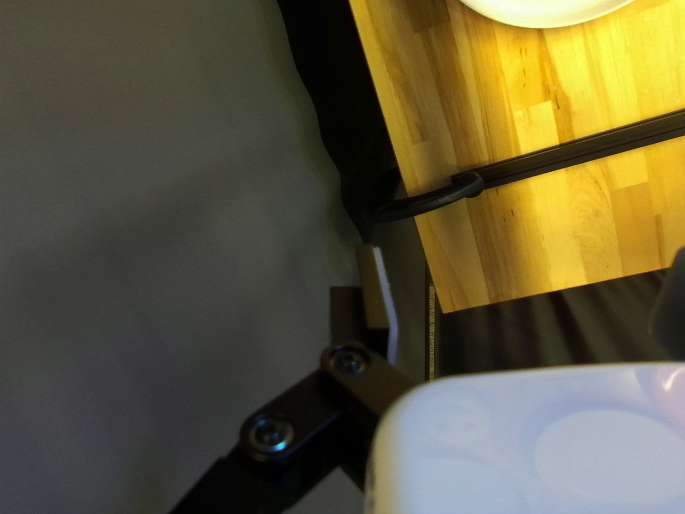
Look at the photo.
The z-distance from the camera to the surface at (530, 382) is 80 mm.
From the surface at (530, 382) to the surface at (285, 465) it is 44 mm.
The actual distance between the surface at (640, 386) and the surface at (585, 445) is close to 17 mm.
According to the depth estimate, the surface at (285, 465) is 91 mm from the camera.
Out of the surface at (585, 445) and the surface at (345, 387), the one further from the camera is the surface at (345, 387).
